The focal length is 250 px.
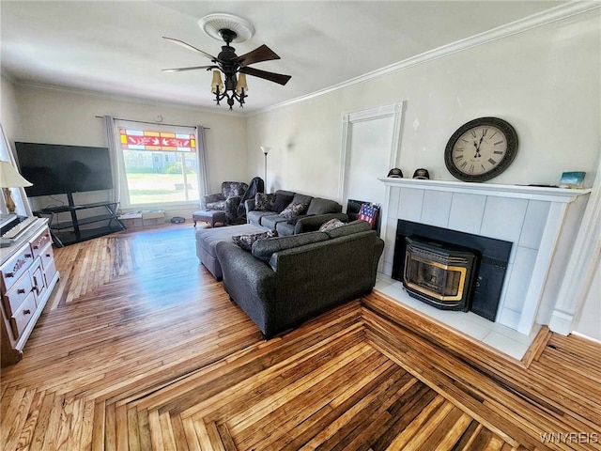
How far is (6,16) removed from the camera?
219 cm

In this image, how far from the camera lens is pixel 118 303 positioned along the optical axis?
2.63 m

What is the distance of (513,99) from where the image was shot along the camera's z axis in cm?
232

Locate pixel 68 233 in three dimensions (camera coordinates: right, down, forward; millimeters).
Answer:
(-4558, 157, 4832)

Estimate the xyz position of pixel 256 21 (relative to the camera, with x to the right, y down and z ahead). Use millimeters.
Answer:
(-394, -1841, 2221)

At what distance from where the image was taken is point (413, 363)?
6.29 feet

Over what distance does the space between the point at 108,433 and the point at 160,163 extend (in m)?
5.69

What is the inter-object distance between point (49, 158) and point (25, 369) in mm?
4087

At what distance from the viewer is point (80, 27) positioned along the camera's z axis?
94.5 inches

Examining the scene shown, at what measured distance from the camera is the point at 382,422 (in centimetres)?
147

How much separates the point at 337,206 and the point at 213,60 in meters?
2.69

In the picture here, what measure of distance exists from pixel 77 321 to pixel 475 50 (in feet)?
15.4

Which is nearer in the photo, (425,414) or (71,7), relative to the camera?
(425,414)

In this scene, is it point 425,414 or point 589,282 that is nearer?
point 425,414

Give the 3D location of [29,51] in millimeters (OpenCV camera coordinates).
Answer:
(-3247, -2088, 2953)

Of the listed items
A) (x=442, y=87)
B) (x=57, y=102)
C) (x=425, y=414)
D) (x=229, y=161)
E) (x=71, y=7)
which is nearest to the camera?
(x=425, y=414)

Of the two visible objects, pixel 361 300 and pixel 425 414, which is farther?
pixel 361 300

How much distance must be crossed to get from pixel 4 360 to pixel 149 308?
3.18 feet

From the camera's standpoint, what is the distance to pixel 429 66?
286 cm

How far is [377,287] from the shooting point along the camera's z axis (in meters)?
3.06

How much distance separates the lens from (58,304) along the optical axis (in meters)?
2.55

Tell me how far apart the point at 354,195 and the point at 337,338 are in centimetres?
250

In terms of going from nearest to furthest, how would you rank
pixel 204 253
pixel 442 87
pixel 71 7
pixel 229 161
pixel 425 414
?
1. pixel 425 414
2. pixel 71 7
3. pixel 442 87
4. pixel 204 253
5. pixel 229 161
